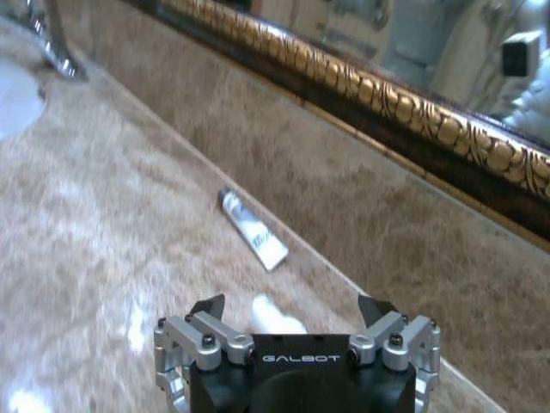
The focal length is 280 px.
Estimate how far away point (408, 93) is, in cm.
25.2
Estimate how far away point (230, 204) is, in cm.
36.8
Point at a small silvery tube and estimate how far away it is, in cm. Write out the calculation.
Location: (266, 245)
Endpoints: (219, 198), (280, 262)
Apparent size = √((280 − 219)² + (262 − 198)²) = 88 px
Real size ≈ 10.9 cm
Distance from the camera = focal length × real size ÷ apparent size = 280 × 10.9 ÷ 88 = 34.7 cm
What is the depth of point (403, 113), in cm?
25.6
